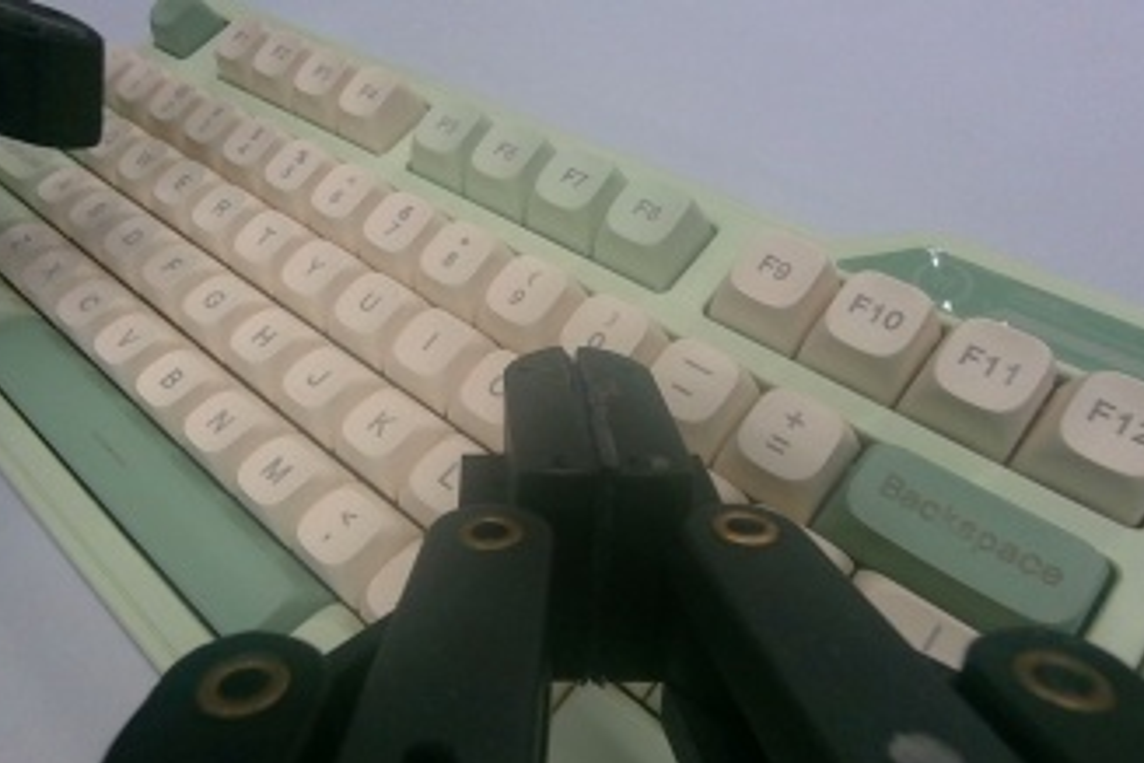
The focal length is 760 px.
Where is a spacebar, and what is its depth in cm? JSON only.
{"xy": [232, 568], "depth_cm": 13.4}
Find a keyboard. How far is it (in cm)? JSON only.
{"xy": [215, 306], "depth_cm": 16.6}
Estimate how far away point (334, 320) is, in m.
0.16
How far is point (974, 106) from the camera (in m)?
0.20
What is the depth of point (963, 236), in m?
0.18
